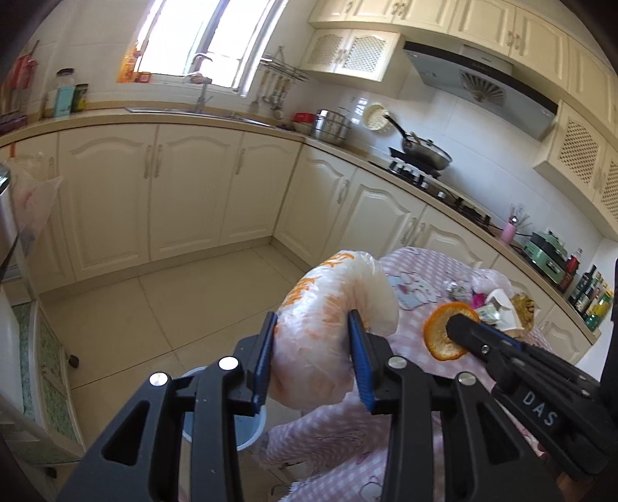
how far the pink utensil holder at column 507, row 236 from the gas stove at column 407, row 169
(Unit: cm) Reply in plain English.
distance from the pink utensil holder at column 507, row 236 to the gas stove at column 407, row 169 is roughly 73.8 centimeters
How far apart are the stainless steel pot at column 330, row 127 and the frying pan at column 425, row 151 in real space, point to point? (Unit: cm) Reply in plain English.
Taking depth into account, the stainless steel pot at column 330, row 127 and the frying pan at column 425, row 151 are 73.5 centimeters apart.
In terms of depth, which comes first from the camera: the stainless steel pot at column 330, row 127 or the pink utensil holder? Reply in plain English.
Depth-wise, of the stainless steel pot at column 330, row 127 and the pink utensil holder, the nearer is the pink utensil holder.
